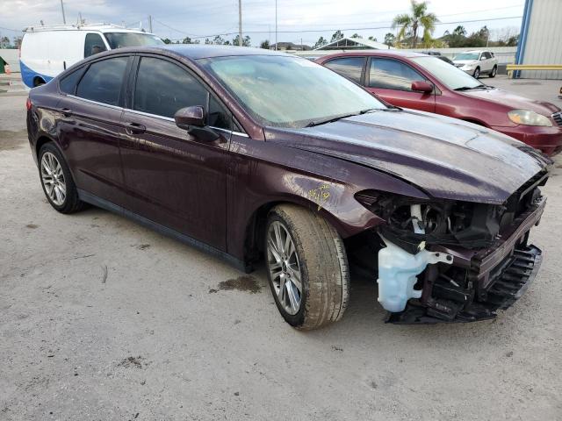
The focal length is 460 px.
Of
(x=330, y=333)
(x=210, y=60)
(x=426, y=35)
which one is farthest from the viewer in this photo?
(x=426, y=35)

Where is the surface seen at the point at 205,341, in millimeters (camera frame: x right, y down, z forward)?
(-452, 781, 2717)

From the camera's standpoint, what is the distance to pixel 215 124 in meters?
3.03

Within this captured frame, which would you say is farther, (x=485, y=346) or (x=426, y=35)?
(x=426, y=35)

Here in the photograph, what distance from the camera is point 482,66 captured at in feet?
90.6

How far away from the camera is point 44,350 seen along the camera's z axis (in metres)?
2.64

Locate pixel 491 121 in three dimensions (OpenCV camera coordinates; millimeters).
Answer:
(2566, -1087, 5574)

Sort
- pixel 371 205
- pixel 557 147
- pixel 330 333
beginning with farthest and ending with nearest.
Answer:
pixel 557 147, pixel 330 333, pixel 371 205

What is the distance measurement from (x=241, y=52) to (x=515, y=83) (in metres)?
23.8

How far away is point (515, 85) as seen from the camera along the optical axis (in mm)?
22203

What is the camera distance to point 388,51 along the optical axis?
679 centimetres

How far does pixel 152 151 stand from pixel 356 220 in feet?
5.92

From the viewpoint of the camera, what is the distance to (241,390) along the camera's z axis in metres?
2.33

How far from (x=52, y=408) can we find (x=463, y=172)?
2358mm

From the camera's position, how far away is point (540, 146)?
550 cm

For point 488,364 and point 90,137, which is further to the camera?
point 90,137

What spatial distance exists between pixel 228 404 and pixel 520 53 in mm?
29342

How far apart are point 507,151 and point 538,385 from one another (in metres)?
1.38

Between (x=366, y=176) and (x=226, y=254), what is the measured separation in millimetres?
1255

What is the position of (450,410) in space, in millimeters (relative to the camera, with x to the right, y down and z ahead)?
(809, 956, 2186)

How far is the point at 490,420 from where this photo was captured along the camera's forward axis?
6.92ft

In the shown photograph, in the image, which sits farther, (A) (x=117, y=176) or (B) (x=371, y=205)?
(A) (x=117, y=176)

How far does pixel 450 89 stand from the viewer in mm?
5945
